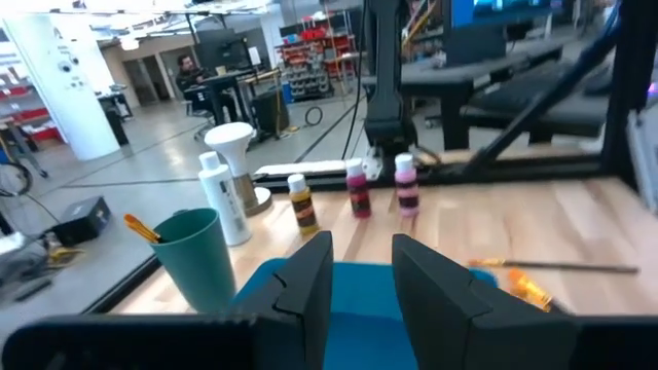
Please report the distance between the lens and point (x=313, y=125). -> 4.6 m.
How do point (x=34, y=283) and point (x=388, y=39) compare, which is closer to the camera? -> Point (x=388, y=39).
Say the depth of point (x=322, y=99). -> 5.8 m.
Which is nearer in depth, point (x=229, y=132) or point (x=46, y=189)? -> Point (x=229, y=132).
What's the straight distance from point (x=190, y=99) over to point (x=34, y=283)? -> 2.8 m.
